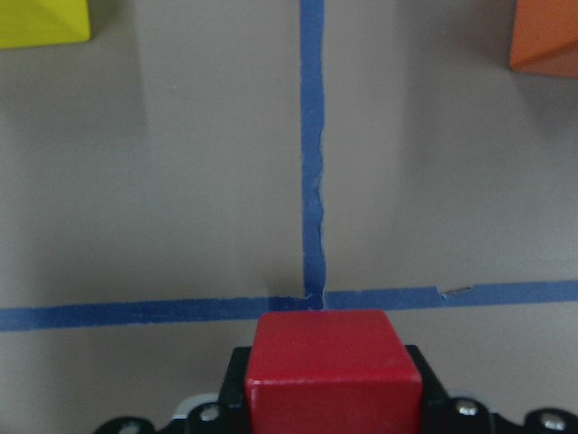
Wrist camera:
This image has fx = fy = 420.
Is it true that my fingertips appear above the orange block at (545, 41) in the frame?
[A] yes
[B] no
B
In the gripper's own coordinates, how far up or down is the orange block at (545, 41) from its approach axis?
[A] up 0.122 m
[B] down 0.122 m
A
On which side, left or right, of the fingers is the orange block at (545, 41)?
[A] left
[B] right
B
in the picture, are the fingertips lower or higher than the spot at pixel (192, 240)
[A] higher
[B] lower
B
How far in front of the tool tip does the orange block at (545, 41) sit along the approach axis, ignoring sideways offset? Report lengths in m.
0.006 m.
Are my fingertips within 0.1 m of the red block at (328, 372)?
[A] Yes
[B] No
A
